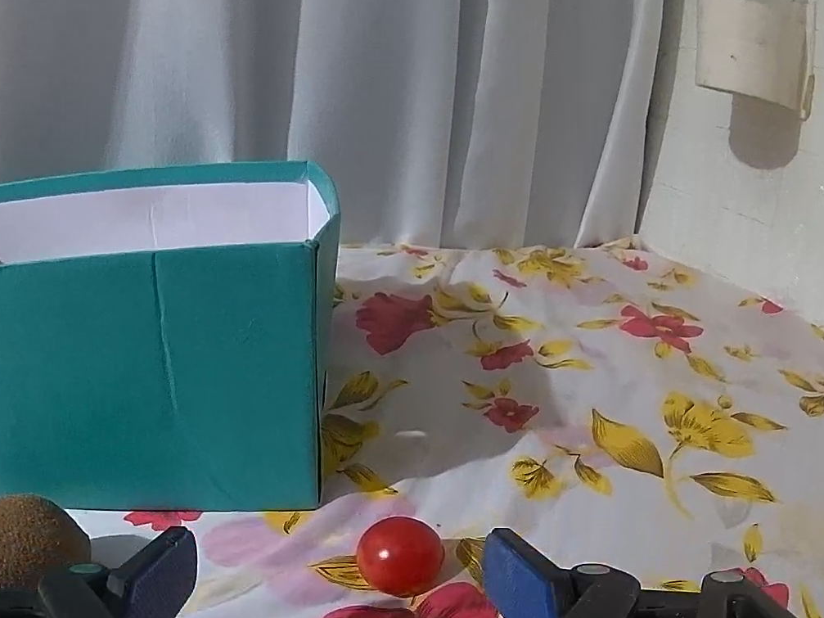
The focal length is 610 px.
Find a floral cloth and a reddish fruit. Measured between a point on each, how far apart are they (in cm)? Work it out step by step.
Floral cloth: at (621, 407), depth ≈ 31.6 cm
Reddish fruit: at (398, 555), depth ≈ 19.9 cm
Offset in the image plane ≈ 14.6 cm
Depth offset = 31.6 − 19.9 = 11.7 cm
Straight-line distance = √(offset in the image plane² + depth offset²) = √(14.6² + 11.7²) = 18.7 cm
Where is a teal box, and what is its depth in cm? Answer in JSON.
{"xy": [93, 340], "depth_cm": 20.4}
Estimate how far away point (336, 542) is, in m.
0.230
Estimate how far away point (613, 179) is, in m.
0.567
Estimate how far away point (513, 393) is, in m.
0.328
